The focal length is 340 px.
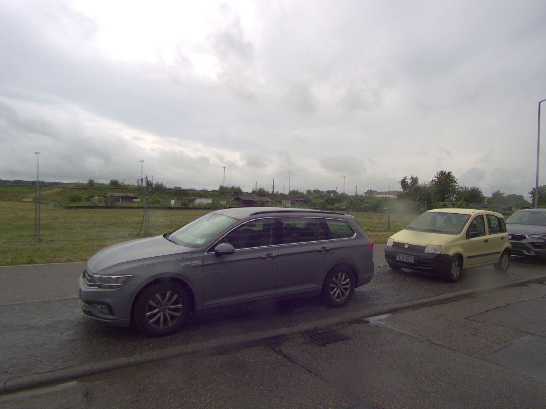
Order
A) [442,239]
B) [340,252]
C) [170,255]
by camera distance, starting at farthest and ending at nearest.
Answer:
[442,239] → [340,252] → [170,255]

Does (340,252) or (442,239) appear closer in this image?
(340,252)

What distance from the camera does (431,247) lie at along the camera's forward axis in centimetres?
730

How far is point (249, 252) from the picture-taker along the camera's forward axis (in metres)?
4.57

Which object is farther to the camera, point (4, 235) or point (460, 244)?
point (4, 235)

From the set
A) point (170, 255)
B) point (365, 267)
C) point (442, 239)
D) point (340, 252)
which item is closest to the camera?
point (170, 255)

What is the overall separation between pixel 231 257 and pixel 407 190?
78567 mm

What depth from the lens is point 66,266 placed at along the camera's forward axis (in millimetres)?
6744

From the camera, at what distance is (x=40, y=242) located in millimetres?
9648

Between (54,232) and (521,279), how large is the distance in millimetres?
14496

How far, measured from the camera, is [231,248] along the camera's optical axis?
14.4ft

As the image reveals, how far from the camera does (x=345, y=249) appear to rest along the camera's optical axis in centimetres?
547

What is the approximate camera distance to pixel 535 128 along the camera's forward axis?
882 inches

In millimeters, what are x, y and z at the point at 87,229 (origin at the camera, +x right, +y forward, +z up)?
(-7755, 13745, -987)

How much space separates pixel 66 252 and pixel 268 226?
19.5 ft

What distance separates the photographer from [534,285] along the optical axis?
7.47 meters

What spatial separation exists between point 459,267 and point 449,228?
33.5 inches

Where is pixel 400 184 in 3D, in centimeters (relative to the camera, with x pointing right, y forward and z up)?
(2921, 7838, 443)

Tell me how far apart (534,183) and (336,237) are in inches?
921

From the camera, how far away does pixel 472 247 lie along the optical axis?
7.83 meters

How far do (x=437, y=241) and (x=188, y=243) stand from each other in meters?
5.52

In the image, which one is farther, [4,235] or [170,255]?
[4,235]

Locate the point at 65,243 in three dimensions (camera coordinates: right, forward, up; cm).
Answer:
(-590, 935, -106)
